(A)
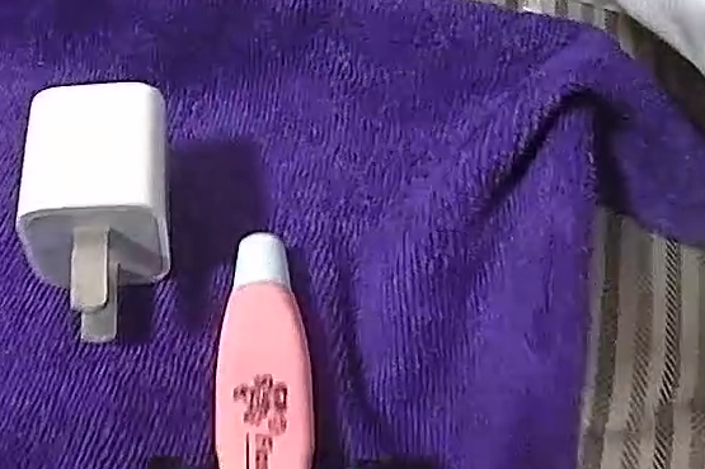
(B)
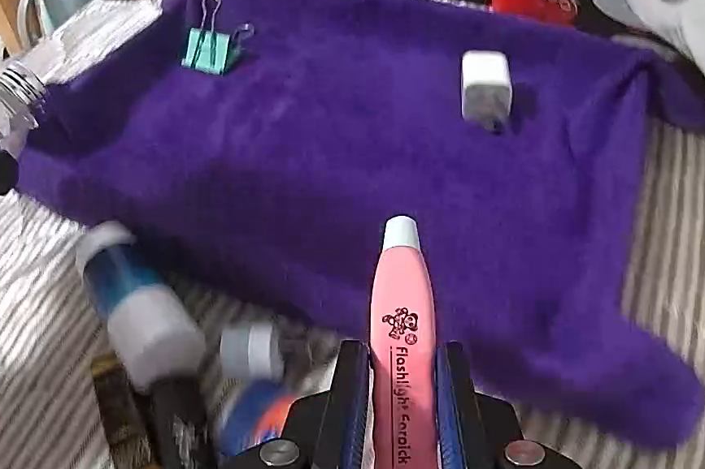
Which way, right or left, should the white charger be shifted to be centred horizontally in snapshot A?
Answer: right
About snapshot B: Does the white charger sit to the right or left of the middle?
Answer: right
